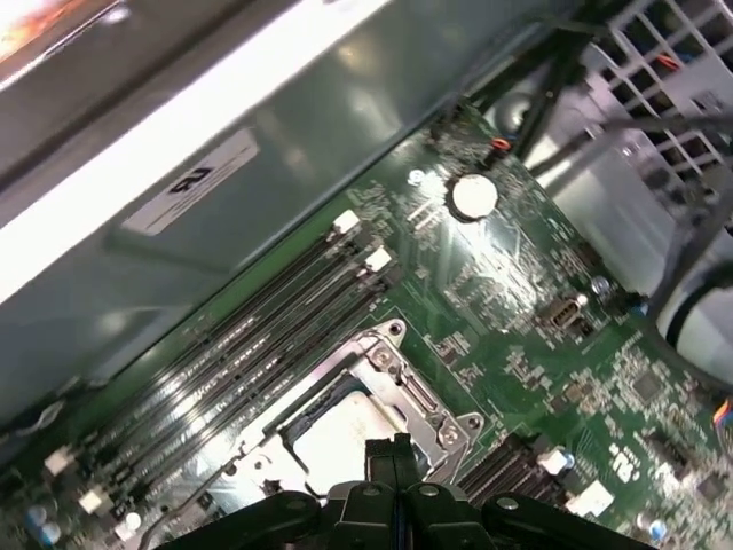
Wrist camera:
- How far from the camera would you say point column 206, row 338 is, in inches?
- About 7.7 inches.
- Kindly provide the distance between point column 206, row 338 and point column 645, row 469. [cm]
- About 21.2 centimeters.
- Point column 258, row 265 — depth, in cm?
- About 20.0 centimeters.
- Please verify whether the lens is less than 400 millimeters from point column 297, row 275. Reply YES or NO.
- YES.
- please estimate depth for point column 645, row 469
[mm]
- About 213 millimeters.
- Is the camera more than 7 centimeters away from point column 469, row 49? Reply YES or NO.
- YES.
